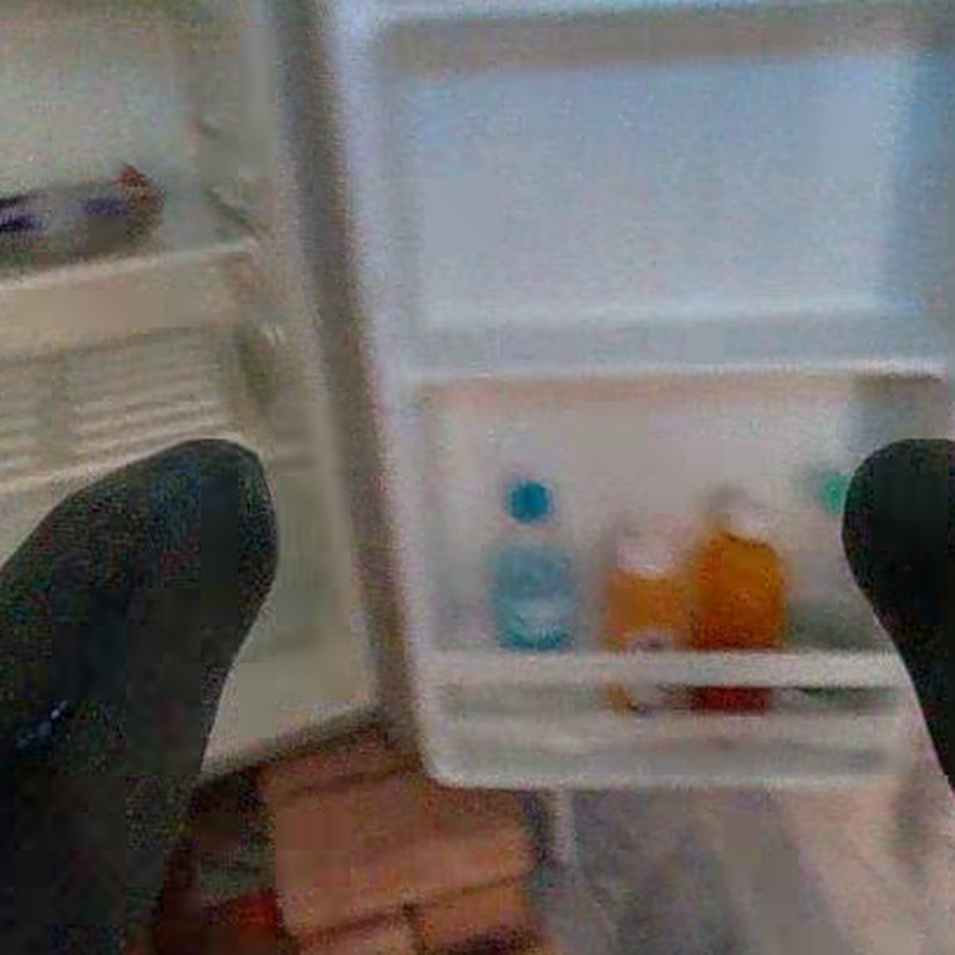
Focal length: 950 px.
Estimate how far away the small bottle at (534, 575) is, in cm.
67.8
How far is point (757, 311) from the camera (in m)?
0.564
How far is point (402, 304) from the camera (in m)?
0.553
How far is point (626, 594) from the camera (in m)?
0.645
